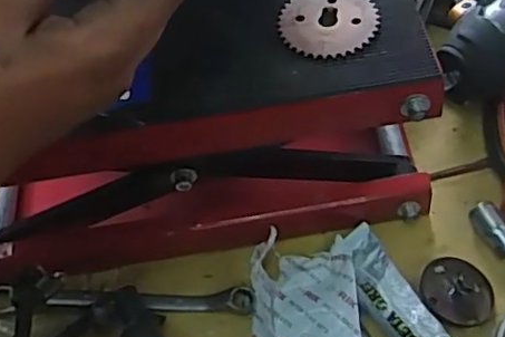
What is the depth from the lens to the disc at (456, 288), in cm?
44.4
